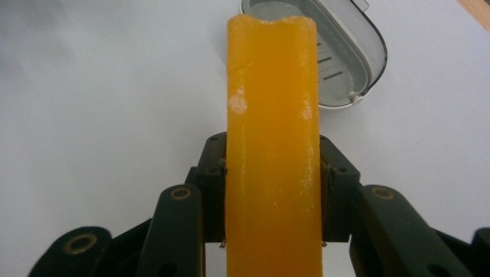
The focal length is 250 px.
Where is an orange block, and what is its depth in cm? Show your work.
Pixel: (273, 210)
Endpoints: (226, 146), (317, 145)
Apparent size = sqrt((317 - 226)^2 + (146 - 145)^2) = 91 px
Real size ≈ 2.9 cm
Depth = focal length * real size / apparent size = 250 * 2.9 / 91 = 8.0 cm
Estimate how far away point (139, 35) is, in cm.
24.8
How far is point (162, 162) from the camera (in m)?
0.21
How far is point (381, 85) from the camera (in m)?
0.25
